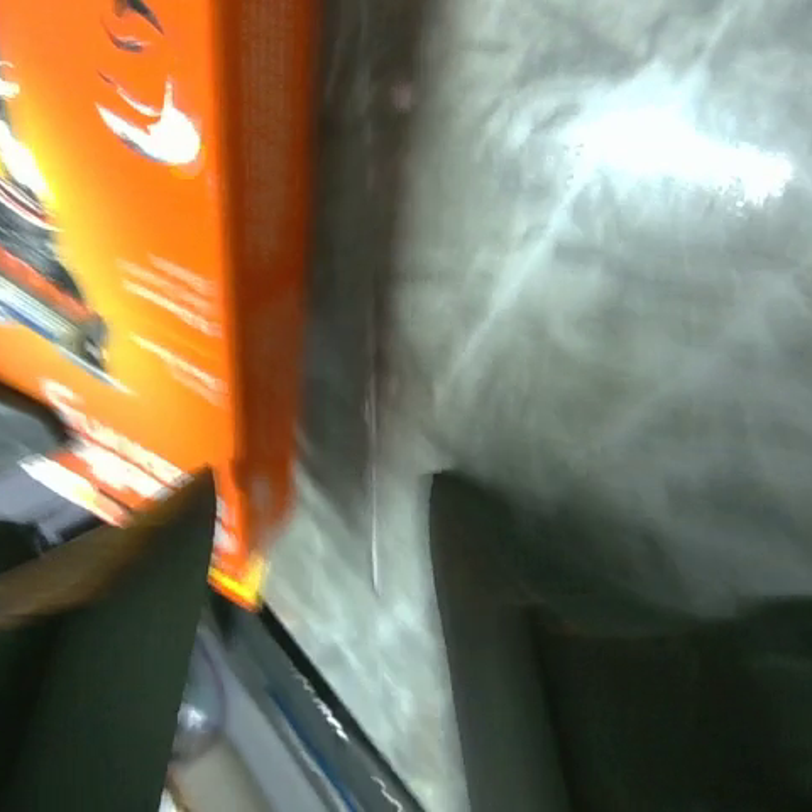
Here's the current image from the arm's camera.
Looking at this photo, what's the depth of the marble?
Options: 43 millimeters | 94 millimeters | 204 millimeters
94 millimeters

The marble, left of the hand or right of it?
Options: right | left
right

